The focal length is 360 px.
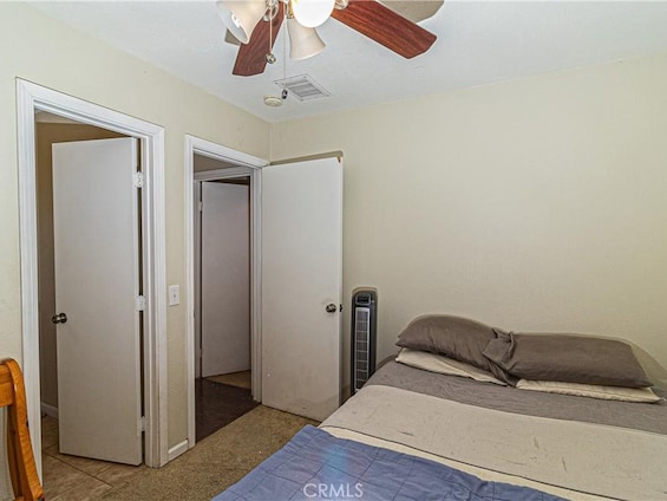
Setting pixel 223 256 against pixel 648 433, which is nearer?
pixel 648 433

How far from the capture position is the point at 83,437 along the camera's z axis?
238 cm

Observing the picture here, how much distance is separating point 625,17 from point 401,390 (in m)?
2.14

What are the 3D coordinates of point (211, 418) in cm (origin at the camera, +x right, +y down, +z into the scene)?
(-100, 139, 296)

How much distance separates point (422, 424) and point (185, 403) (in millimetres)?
1699

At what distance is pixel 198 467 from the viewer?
2.28 metres

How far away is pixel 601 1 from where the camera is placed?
159 cm

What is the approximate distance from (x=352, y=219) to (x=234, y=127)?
1195 millimetres

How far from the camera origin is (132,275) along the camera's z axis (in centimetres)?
226

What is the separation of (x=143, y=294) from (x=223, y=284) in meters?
1.69

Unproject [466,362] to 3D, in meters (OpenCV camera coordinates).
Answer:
(0.82, 0.68, 2.17)

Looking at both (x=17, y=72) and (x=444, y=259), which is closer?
(x=17, y=72)

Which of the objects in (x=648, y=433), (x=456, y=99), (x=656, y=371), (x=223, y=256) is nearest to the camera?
(x=648, y=433)

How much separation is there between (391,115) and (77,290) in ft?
8.34

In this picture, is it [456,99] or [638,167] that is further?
[456,99]

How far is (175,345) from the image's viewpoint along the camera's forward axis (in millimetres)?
2377

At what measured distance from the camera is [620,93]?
2.09 m

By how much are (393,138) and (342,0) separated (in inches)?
64.8

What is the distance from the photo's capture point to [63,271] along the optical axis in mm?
2427

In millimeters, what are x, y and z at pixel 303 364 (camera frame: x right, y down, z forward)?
(-240, 934, 2931)

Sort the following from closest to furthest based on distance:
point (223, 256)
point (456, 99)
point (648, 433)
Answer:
1. point (648, 433)
2. point (456, 99)
3. point (223, 256)

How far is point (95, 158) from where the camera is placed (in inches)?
91.4

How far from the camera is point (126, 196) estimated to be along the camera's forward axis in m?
2.25
